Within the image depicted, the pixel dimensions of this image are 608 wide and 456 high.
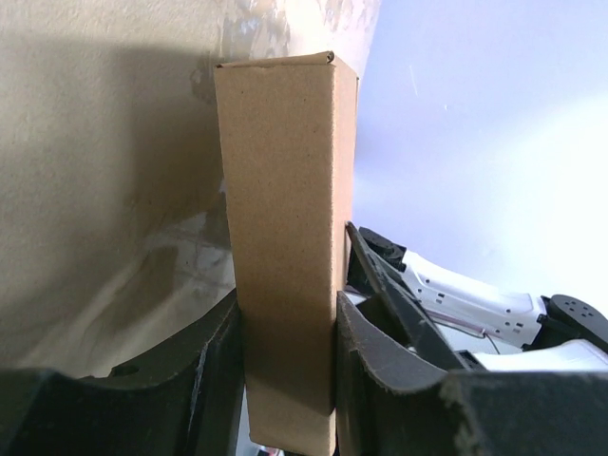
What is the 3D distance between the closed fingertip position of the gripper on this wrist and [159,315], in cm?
8.7

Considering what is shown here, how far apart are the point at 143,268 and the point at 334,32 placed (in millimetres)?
328

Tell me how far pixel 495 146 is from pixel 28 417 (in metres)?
0.818

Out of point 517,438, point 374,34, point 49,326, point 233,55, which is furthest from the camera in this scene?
point 374,34

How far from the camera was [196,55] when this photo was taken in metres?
0.156

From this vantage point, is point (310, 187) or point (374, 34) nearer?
point (310, 187)

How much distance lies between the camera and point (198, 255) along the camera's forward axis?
21.8 cm

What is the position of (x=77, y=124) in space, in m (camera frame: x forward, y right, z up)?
(0.108, -0.069, 0.031)

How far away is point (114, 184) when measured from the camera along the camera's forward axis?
13.1 cm

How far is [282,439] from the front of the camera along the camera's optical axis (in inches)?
5.42

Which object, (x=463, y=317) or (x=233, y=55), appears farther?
(x=463, y=317)

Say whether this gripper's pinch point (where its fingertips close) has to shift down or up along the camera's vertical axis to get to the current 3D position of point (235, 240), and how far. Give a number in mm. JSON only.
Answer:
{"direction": "up", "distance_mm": 22}

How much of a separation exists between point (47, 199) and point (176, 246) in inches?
3.39

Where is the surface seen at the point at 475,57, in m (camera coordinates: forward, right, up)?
(0.671, 0.302, 0.317)

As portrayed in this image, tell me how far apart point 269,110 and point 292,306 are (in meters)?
0.057

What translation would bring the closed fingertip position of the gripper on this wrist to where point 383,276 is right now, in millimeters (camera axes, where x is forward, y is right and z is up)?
(82, 54, -4)

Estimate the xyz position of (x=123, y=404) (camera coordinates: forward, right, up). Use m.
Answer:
(0.045, -0.023, -0.021)

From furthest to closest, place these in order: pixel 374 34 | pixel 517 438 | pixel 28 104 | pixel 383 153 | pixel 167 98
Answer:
pixel 383 153
pixel 374 34
pixel 167 98
pixel 28 104
pixel 517 438

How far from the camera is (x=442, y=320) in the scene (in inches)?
20.41

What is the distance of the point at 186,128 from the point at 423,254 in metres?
0.779

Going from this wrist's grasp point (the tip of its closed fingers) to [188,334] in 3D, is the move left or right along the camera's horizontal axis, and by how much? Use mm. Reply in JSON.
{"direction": "left", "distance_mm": 22}

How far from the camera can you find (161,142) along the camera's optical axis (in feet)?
0.498

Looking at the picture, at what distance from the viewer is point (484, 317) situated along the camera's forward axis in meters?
0.495

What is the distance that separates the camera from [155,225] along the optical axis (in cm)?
16.5

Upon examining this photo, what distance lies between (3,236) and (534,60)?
0.793m

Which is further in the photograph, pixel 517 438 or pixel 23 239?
pixel 23 239

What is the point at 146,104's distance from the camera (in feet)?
0.445
